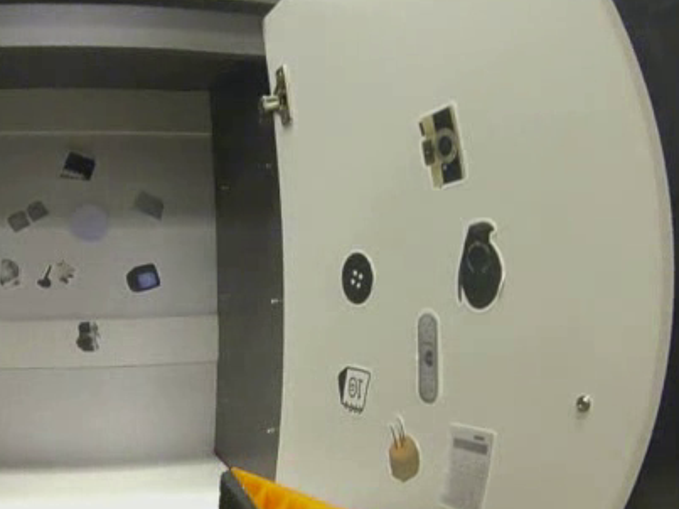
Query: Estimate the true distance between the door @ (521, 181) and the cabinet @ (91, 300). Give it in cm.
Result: approx. 62.5 cm
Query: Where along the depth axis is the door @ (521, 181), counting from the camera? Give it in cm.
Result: approx. 26.7 cm
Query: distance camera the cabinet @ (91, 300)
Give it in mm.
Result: approx. 703 mm
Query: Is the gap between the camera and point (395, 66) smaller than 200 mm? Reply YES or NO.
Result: NO
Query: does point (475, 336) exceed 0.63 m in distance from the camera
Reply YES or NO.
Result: NO
